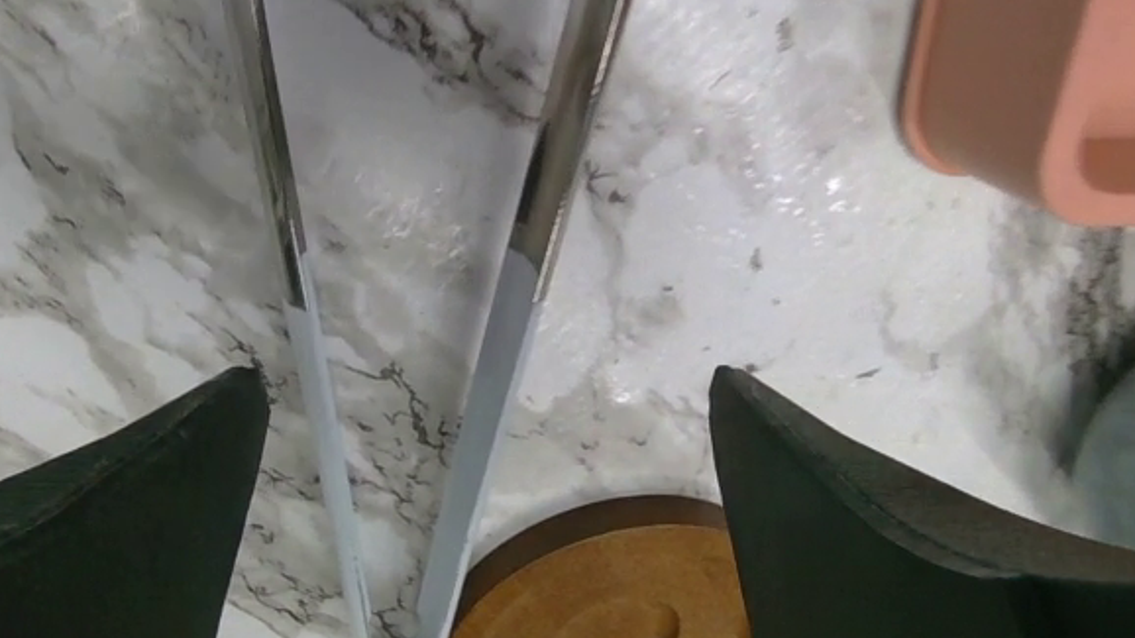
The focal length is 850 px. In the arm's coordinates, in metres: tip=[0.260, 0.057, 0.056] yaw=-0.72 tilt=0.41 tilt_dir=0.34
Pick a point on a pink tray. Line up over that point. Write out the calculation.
Pink tray: at (1128, 71)
Spot straight below the gripper: (449, 263)
Offset right in the image ≈ 0.137 m
Offset up in the image ≈ 0.042 m
Image right, in the arm's axes = (cos(yaw), sin(yaw)) = (cos(-0.72), sin(-0.72)) = (0.752, -0.659)
Image up, in the arm's axes = (-sin(yaw), cos(yaw)) = (0.659, 0.752)
Move = offset right × image right + offset up × image up = 0.137 × (0.752, -0.659) + 0.042 × (0.659, 0.752) = (0.131, -0.059) m
Goal = tip + move = (0.260, 0.057) + (0.131, -0.059) = (0.391, -0.002) m
Distance to move = √(0.131² + (-0.059)²) = 0.144 m
Lined up to begin with (within 0.02 m)? 0.144 ≥ 0.02, so no
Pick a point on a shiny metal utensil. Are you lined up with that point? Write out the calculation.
Shiny metal utensil: at (550, 177)
Spot straight below the gripper: (449, 263)
Offset right in the image ≈ 0.021 m
Offset up in the image ≈ 0.020 m
Image right, in the arm's axes = (cos(yaw), sin(yaw)) = (cos(-0.72), sin(-0.72)) = (0.752, -0.659)
Image up, in the arm's axes = (-sin(yaw), cos(yaw)) = (0.659, 0.752)
Move = offset right × image right + offset up × image up = 0.021 × (0.752, -0.659) + 0.020 × (0.659, 0.752) = (0.029, 0.001) m
Goal = tip + move = (0.260, 0.057) + (0.029, 0.001) = (0.289, 0.058) m
Distance to move = √(0.029² + 0.001²) = 0.029 m
Lined up (within 0.02 m)? 0.029 ≥ 0.02, so no
